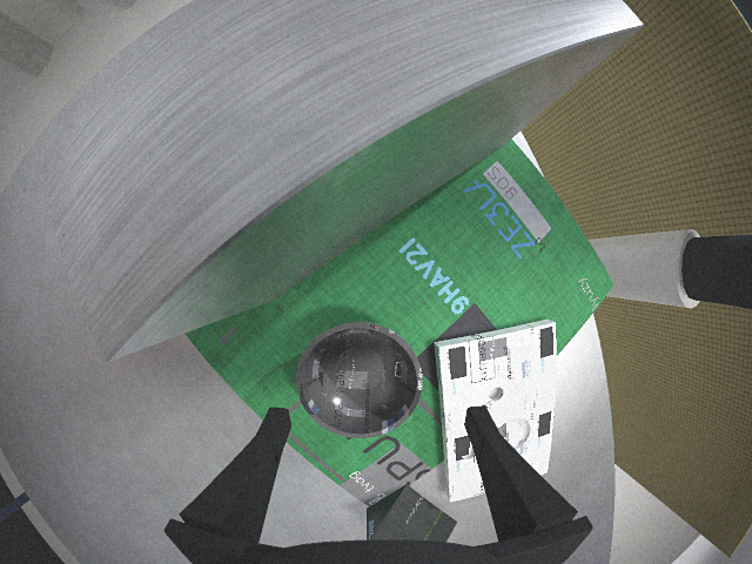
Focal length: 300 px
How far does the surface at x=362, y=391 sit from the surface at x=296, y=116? Approximately 0.20 meters
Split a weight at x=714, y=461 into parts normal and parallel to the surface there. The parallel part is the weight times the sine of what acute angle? Approximately 90 deg
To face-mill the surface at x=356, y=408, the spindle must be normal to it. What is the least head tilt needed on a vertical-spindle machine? Approximately 45 deg
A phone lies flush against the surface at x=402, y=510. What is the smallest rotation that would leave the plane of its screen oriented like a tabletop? Approximately 43 deg
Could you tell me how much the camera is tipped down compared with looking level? Approximately 87 deg
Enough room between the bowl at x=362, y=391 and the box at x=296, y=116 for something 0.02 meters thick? Yes
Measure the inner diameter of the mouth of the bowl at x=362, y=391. Approximately 0.07 meters
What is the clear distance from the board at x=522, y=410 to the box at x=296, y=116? Approximately 0.09 meters
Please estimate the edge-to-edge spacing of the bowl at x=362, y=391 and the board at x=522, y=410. Approximately 0.02 meters
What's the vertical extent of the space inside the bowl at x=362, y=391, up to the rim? Approximately 0.03 meters
